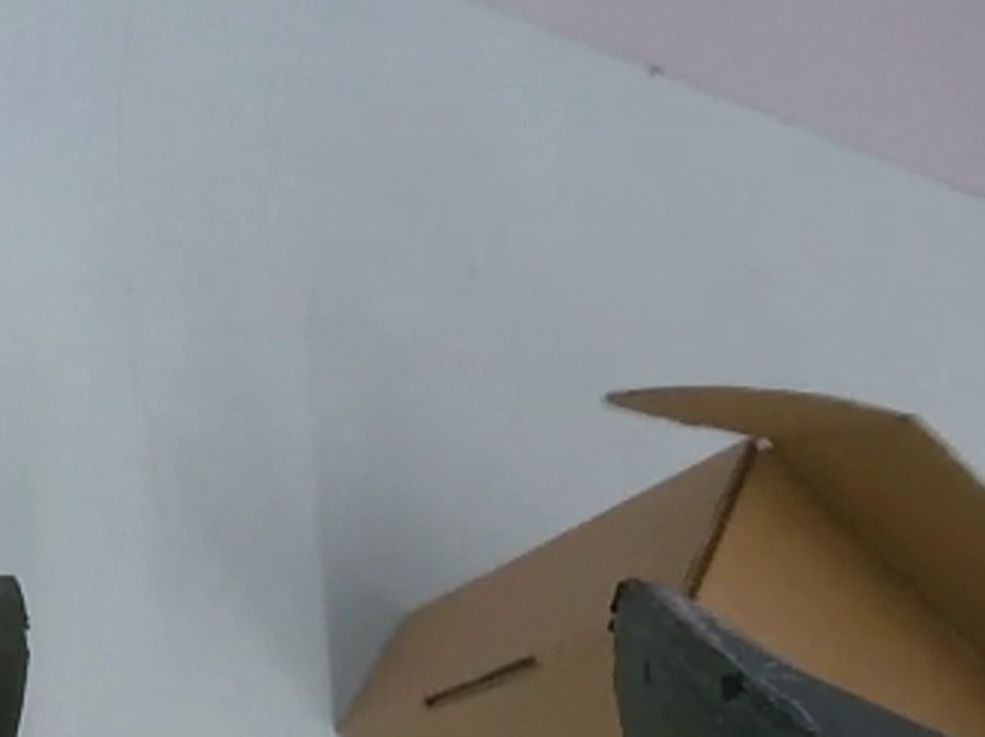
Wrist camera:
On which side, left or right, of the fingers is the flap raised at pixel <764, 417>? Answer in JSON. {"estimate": "right"}
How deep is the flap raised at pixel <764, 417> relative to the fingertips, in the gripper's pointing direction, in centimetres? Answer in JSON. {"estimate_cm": 10.3}
